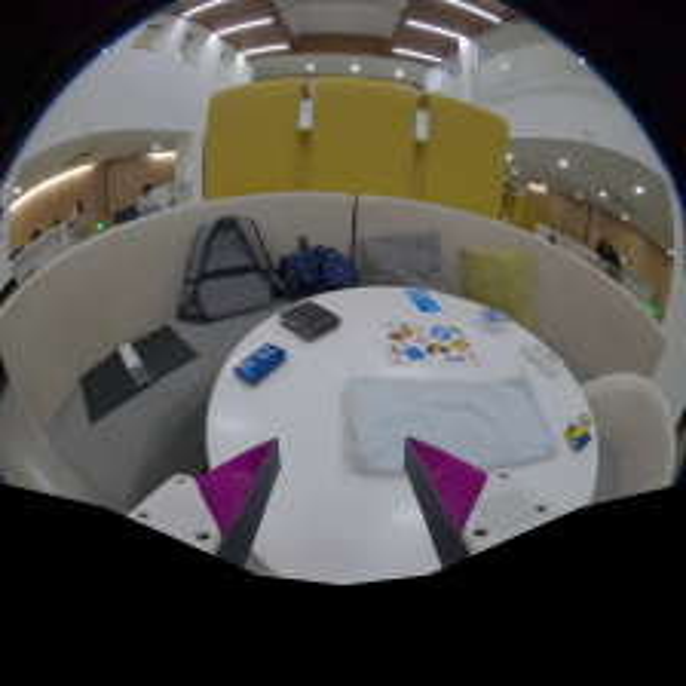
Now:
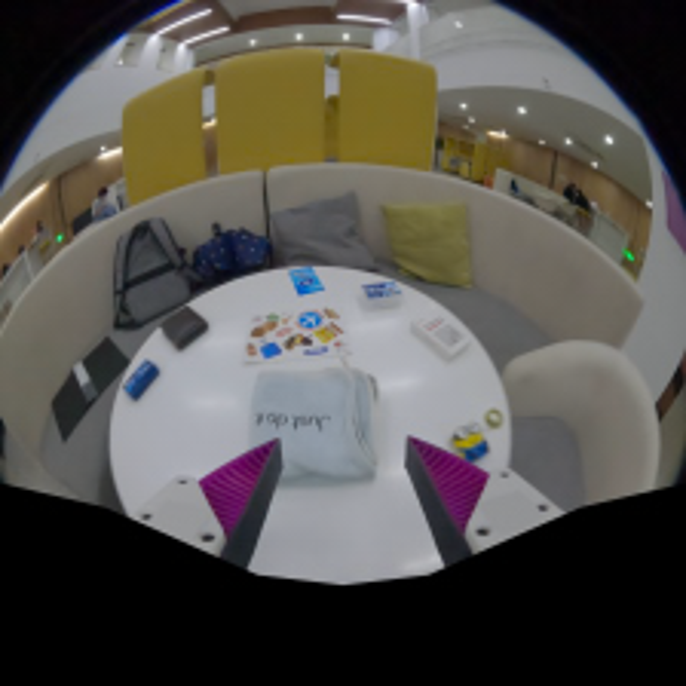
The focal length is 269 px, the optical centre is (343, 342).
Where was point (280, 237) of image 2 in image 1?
[367, 262]
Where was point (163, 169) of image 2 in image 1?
[250, 171]
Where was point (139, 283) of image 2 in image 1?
[217, 277]
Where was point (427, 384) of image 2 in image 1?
[542, 392]
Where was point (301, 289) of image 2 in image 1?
[422, 307]
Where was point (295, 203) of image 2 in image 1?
[382, 233]
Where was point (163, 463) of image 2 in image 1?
[309, 457]
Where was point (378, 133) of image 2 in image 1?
[457, 178]
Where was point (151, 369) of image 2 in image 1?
[278, 353]
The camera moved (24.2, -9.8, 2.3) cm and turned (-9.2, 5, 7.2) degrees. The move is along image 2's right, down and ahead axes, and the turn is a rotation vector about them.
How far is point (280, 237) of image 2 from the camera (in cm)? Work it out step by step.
In image 1: (367, 262)
Lens distortion: too large to triangulate
Depth ≈ 116.4 cm
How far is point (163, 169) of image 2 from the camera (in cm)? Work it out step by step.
In image 1: (250, 171)
Lens distortion: too large to triangulate
Depth ≈ 93.7 cm
